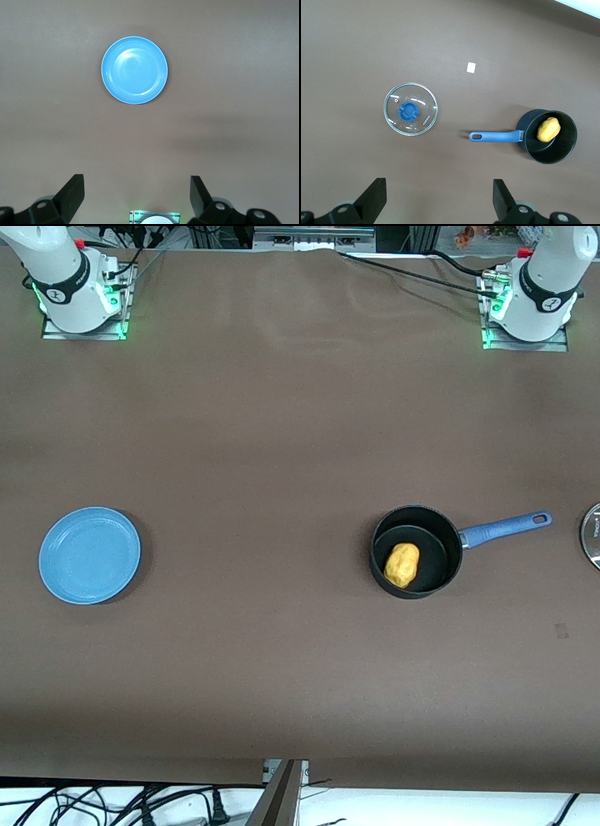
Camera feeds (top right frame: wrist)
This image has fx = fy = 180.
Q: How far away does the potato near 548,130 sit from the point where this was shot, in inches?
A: About 22.7 inches.
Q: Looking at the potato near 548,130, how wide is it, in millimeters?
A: Something like 61 millimeters.
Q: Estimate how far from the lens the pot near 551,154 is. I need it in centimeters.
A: I'd estimate 60.0 centimeters.
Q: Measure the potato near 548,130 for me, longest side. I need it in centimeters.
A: I make the potato near 548,130 about 8.6 centimeters.
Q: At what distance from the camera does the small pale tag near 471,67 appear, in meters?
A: Around 0.578 meters.
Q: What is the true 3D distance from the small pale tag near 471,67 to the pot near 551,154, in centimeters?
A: Around 39.2 centimeters, point to point.
